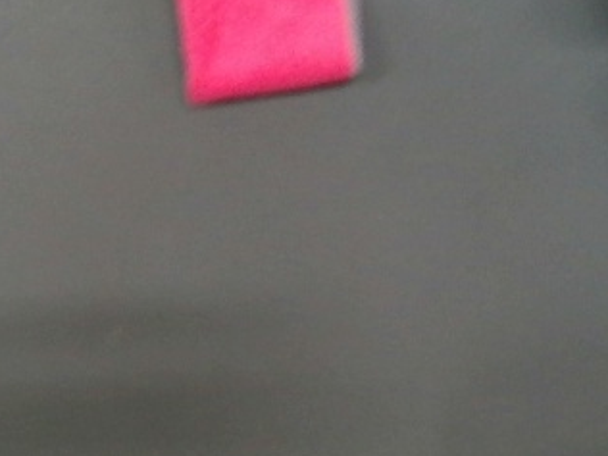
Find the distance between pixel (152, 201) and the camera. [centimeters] 56.3
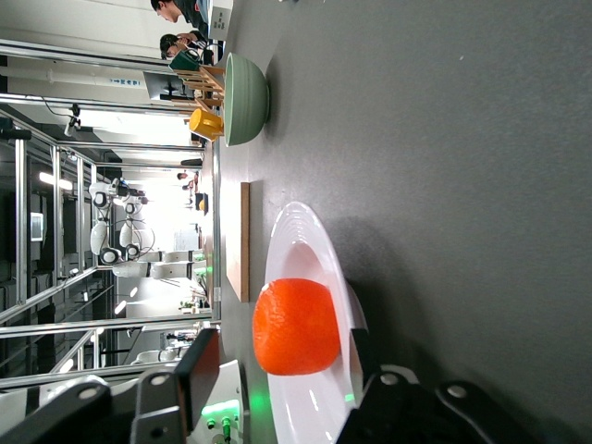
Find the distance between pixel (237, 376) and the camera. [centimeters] 77.2
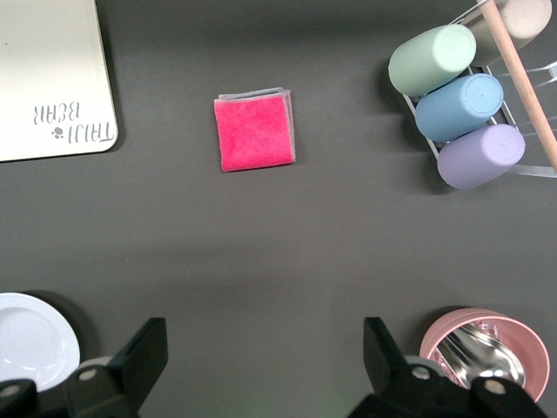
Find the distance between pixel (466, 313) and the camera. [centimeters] 57.2
